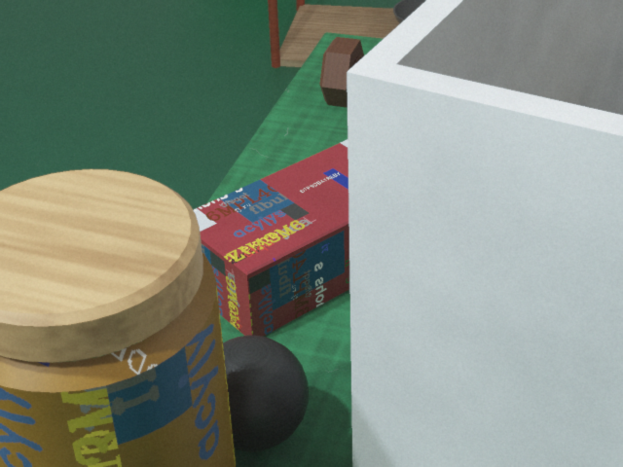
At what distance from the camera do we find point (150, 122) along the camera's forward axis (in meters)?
1.779

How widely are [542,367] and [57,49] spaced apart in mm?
1848

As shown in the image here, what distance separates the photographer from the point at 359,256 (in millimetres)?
280

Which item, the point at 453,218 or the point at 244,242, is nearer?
the point at 453,218

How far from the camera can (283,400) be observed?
14.37 inches

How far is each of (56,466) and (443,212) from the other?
115 millimetres

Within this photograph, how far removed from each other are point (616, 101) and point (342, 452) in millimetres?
205

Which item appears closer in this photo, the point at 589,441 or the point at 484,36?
the point at 589,441

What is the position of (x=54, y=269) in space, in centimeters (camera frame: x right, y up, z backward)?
(-6.2, -0.9, -26.5)

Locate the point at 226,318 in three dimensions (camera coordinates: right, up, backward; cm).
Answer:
(-3.4, -3.4, -44.2)

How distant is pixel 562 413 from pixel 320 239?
17.2 centimetres

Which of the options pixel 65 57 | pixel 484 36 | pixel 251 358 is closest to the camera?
pixel 484 36

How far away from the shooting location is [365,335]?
11.59 inches

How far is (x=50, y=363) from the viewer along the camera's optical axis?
261mm

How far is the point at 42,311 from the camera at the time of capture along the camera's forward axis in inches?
9.93

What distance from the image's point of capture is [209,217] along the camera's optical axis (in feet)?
1.449

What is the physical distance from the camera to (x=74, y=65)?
1949mm
